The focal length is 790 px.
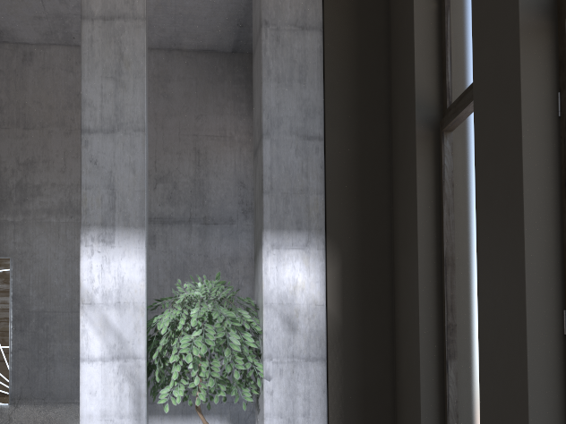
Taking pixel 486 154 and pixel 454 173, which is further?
pixel 454 173

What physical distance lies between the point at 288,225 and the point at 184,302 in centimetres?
85

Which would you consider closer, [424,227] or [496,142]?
[496,142]

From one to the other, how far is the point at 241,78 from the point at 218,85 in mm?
260

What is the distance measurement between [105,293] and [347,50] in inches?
88.5

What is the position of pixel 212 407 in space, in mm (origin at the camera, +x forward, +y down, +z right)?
(8079, 2047, -742)

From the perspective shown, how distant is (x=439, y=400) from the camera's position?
4.49 m

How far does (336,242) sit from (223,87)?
13.7ft

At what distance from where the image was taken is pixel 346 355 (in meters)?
4.98

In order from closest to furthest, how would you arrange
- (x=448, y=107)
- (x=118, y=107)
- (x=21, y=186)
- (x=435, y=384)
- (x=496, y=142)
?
(x=496, y=142)
(x=435, y=384)
(x=448, y=107)
(x=118, y=107)
(x=21, y=186)

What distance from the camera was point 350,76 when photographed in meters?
5.41

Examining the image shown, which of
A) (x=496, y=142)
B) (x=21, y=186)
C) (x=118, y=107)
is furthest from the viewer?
(x=21, y=186)

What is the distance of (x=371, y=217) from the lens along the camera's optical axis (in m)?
5.21

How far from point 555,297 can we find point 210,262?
5.50 meters

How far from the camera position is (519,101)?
346 centimetres

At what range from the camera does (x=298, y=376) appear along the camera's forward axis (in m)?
4.91

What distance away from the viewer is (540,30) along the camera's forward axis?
11.6 feet

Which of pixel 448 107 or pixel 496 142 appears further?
pixel 448 107

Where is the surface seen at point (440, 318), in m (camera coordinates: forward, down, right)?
(4.61, 0.62, 0.92)

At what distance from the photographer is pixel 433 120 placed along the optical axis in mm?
4876

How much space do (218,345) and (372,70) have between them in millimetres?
2083

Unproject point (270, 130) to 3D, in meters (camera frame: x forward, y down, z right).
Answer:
(5.25, -0.51, -0.09)

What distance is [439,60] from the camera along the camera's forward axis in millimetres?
4967
